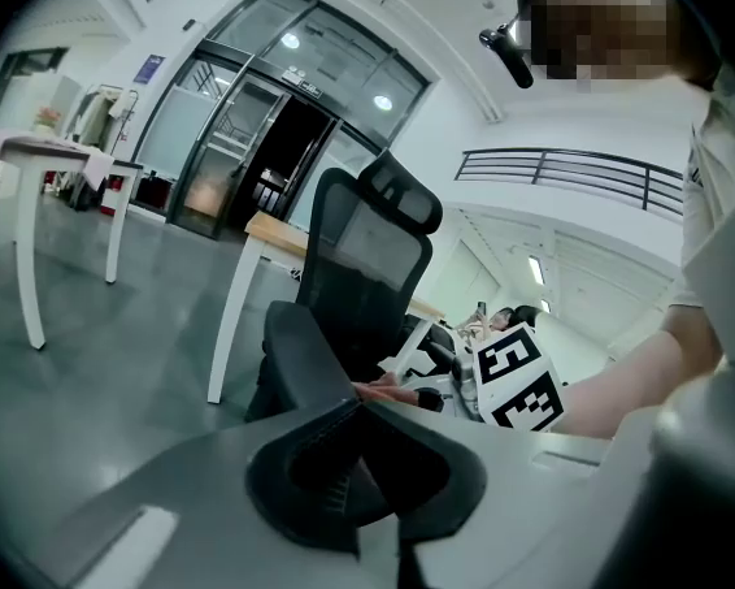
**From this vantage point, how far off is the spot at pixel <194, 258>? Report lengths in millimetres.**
1604 mm

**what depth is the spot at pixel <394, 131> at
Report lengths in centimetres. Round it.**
293 cm

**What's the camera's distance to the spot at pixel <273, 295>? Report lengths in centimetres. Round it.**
188 cm

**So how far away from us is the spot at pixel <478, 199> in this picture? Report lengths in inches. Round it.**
106 in

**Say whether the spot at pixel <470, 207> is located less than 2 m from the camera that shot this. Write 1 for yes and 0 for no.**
0

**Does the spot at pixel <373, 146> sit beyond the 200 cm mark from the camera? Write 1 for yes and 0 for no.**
1

